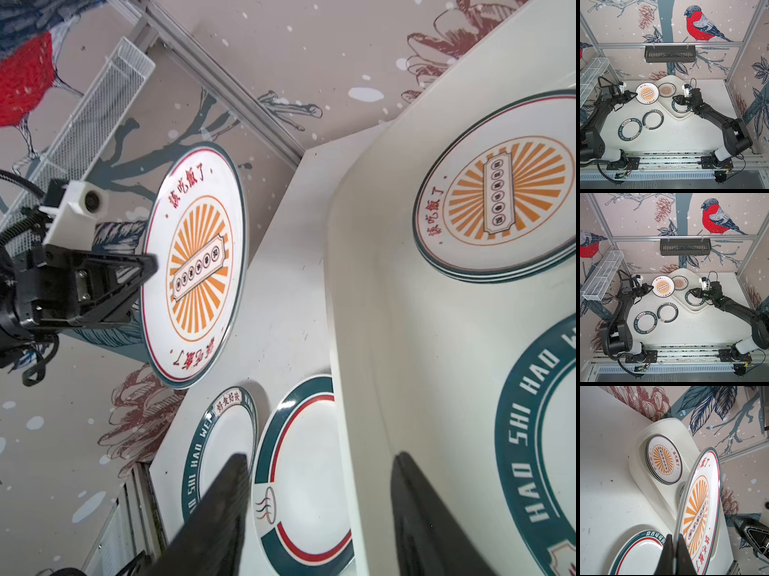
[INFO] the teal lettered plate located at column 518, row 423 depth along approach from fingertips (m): 0.093
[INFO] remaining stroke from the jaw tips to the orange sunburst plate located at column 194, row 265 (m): 0.190
